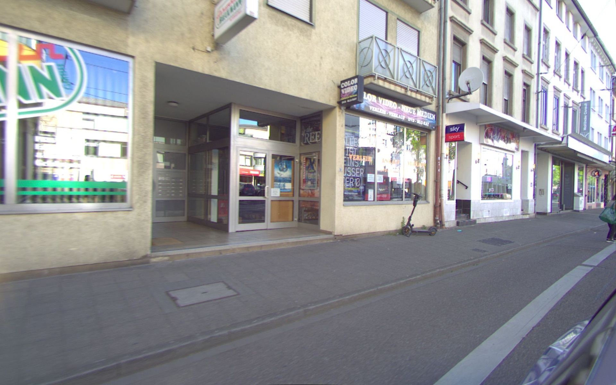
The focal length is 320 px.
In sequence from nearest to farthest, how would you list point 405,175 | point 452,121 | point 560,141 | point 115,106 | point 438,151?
1. point 115,106
2. point 405,175
3. point 438,151
4. point 452,121
5. point 560,141

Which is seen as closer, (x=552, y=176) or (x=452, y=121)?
(x=452, y=121)

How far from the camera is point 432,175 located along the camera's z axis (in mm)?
10550

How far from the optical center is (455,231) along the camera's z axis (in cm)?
1020

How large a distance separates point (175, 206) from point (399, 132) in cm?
731

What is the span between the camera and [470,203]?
12.5m

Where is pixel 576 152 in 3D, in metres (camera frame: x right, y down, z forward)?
(17.35, -2.21, 20.28)

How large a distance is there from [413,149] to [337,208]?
4.73 metres

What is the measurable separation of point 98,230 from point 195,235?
248 cm

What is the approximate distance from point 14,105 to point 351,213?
661cm

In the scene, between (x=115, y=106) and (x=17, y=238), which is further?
(x=115, y=106)

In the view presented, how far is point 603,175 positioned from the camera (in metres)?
29.1

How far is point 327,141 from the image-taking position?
8020 mm

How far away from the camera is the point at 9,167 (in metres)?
4.16

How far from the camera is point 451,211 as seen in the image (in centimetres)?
1134

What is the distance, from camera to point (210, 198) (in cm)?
867

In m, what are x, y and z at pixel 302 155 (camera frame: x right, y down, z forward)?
(-0.05, -0.89, 8.95)

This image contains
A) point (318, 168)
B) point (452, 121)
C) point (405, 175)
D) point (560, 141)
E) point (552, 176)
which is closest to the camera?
point (318, 168)

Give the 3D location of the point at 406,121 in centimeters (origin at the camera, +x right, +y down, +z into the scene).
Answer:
(306, -192, 944)

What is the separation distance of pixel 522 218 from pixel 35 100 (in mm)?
17637

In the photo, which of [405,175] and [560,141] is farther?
[560,141]

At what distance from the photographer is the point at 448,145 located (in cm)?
1115

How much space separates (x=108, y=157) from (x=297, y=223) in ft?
16.4
